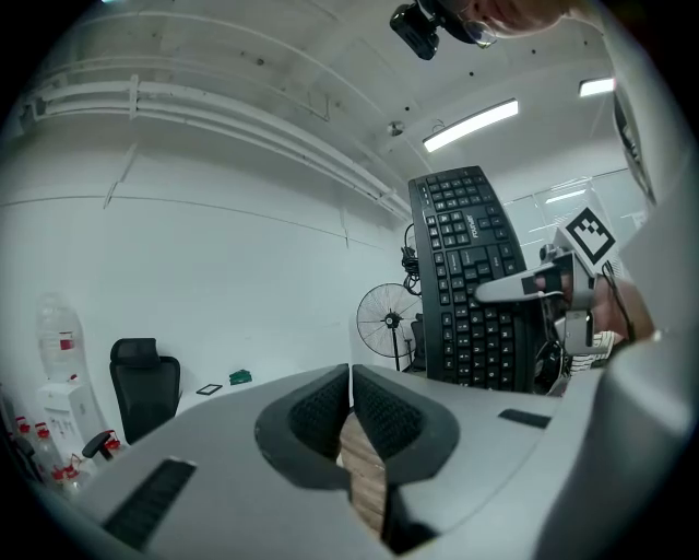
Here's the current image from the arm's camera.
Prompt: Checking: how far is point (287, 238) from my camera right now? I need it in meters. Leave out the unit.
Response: 0.594

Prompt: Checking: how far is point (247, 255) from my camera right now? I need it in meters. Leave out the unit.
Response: 0.524

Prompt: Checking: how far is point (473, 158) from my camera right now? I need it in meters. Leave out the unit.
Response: 1.178

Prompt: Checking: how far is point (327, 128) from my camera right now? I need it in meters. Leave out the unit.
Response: 0.626

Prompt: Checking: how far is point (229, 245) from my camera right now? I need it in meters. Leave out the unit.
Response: 0.491

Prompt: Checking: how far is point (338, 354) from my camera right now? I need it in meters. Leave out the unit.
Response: 0.676

